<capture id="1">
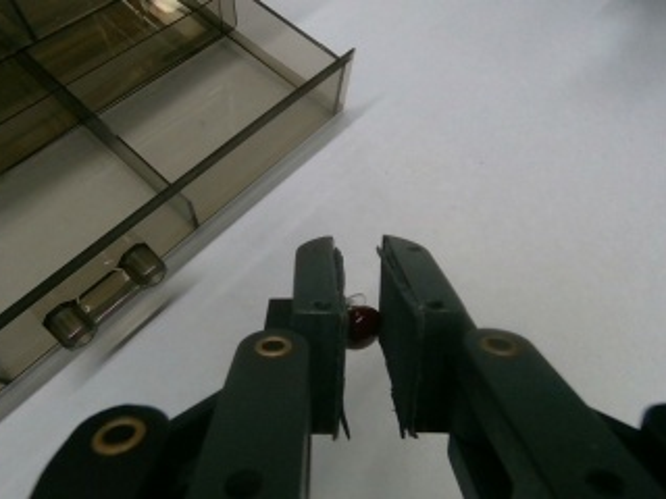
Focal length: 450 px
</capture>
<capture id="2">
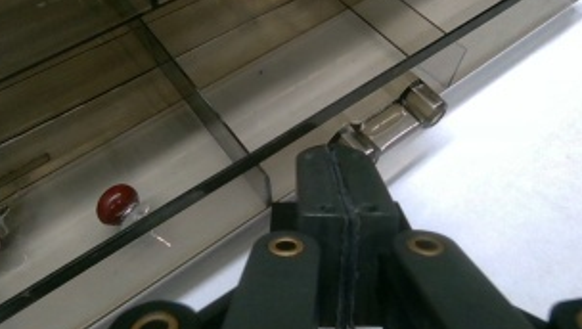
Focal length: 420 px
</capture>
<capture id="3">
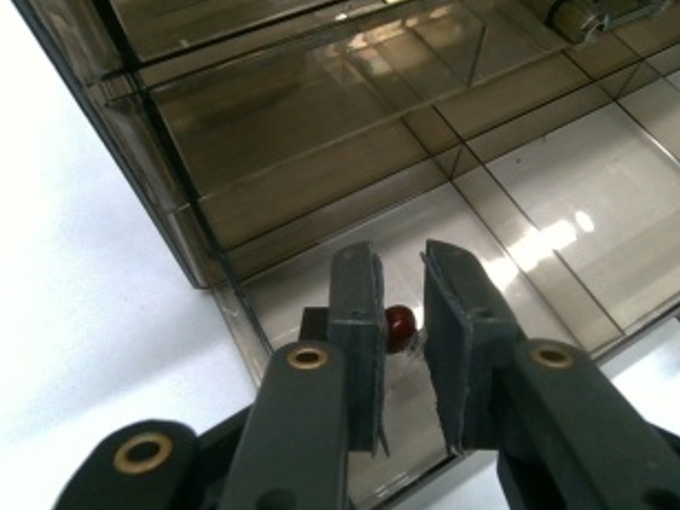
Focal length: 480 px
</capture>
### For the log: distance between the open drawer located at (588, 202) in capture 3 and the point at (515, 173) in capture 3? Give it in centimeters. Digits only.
2.4

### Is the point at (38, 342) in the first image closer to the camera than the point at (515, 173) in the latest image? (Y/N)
Y

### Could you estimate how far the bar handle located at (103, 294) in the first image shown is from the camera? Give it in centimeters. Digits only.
12.4

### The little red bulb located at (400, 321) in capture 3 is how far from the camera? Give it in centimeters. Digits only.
9.5

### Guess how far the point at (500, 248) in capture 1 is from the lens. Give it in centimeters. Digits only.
16.4

